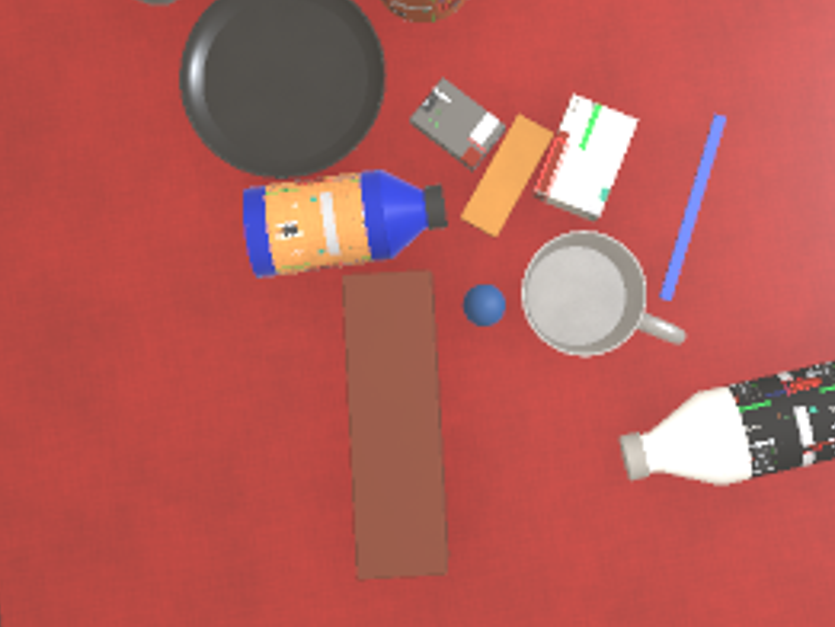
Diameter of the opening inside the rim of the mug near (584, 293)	79 mm
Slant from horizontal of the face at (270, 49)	0 deg
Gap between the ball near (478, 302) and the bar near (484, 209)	33 mm
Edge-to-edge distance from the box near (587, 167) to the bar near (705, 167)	54 mm
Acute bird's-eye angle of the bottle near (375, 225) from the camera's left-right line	8 deg
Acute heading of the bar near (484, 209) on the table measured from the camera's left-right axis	61 deg
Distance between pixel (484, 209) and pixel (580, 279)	84 mm
